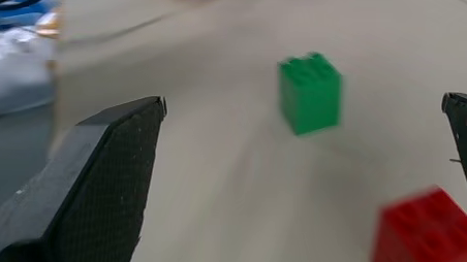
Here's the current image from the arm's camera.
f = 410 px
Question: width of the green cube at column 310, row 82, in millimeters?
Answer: Roughly 39 mm.

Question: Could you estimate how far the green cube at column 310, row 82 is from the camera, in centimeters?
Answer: Roughly 24.6 cm.

